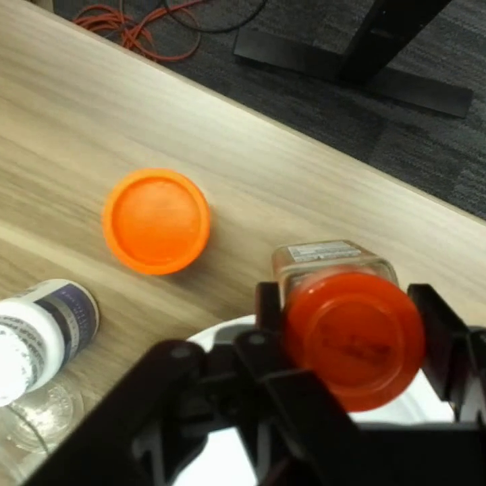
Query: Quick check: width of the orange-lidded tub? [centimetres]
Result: 5.2 cm.
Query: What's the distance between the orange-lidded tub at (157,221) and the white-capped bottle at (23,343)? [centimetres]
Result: 8.1 cm.
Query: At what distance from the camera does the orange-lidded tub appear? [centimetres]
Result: 24.0 cm.
